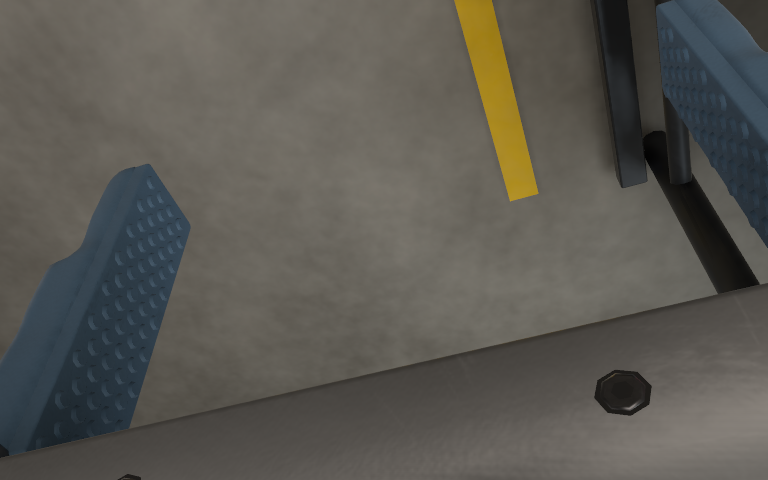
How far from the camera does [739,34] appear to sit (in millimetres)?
119

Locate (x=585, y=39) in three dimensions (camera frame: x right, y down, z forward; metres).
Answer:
(0.414, -0.412, 1.433)

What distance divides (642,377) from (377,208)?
1651mm

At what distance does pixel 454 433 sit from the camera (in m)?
0.064

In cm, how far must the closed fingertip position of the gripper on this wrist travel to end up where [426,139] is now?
144.8

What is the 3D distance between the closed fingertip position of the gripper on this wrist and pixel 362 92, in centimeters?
138.4

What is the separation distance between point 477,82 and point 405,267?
558 mm

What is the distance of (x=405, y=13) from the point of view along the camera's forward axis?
139.2cm

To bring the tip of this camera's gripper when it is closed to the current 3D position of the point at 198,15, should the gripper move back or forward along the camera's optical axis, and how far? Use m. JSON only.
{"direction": "forward", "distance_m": 1.236}

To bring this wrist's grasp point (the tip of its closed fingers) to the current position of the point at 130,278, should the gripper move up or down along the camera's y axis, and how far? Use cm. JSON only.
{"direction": "down", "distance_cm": 3.2}

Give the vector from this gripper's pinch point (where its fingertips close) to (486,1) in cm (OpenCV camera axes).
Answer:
(19.9, -44.5, 122.0)

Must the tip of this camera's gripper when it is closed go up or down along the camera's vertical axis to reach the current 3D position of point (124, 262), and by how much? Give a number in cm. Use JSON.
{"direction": "down", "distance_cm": 2.9}

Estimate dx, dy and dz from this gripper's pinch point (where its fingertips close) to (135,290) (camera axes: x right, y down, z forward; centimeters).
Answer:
(-5.2, 3.5, -1.5)

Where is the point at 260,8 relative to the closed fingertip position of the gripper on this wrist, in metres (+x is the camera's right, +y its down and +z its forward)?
(-0.248, -0.434, 1.228)

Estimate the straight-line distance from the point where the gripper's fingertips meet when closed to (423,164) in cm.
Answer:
148.5

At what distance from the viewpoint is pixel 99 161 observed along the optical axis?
1609mm

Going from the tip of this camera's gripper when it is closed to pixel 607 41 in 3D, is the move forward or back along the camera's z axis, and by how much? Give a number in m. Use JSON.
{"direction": "forward", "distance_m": 1.209}

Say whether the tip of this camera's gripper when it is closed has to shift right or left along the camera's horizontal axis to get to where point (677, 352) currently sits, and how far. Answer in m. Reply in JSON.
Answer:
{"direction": "right", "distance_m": 0.023}

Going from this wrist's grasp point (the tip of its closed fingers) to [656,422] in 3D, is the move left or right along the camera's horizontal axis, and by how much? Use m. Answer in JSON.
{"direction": "right", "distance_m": 0.020}

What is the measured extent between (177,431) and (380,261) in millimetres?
1749
